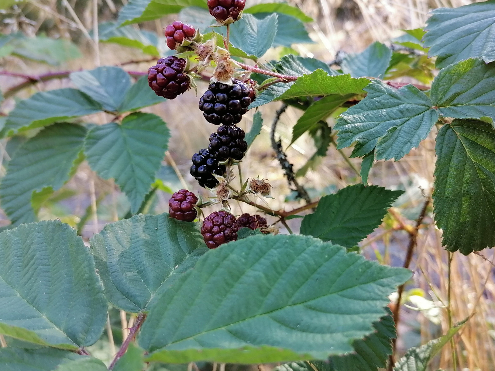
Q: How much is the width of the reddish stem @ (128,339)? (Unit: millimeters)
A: 2 mm
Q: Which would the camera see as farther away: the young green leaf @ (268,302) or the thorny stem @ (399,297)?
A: the thorny stem
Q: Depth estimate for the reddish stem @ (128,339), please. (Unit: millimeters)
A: 176 mm
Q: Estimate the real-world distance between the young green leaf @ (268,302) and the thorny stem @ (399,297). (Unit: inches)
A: 5.3 in
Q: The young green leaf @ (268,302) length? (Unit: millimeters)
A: 80 mm
